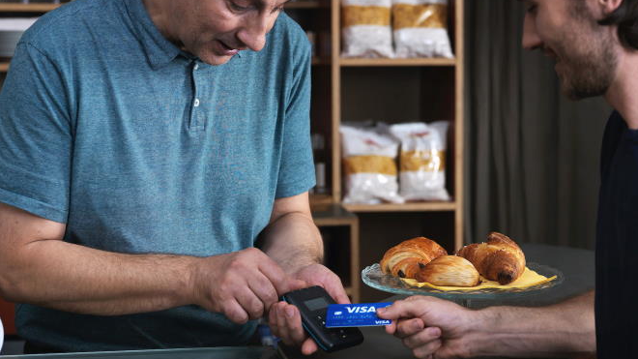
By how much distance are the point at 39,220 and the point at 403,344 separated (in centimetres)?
59

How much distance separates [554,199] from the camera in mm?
3711

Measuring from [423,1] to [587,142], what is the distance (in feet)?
2.97

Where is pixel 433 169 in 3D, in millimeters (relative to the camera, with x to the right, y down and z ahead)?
(440, -37, 3287)

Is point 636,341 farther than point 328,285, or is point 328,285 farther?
point 328,285

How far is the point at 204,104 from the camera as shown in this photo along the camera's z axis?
145 cm

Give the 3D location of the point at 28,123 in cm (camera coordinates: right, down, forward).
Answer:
(-44, -9, 129)

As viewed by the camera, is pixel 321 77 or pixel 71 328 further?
pixel 321 77

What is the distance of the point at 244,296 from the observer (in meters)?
1.23

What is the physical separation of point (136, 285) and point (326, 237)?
2001mm

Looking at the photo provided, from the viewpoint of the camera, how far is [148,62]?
142 centimetres

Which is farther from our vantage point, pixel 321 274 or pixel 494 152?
pixel 494 152

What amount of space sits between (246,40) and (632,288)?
2.18 feet

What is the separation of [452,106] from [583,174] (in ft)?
2.18

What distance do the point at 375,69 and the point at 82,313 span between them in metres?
2.52

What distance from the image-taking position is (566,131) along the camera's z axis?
141 inches

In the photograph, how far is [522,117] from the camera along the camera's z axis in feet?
12.1

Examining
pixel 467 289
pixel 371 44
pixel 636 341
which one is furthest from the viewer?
pixel 371 44

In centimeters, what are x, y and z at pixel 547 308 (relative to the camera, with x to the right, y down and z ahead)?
(34, 19, 127)

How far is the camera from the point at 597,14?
3.63ft

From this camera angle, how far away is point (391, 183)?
129 inches

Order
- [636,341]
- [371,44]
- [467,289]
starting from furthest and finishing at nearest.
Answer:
[371,44] > [467,289] > [636,341]

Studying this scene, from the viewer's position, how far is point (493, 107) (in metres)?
3.71
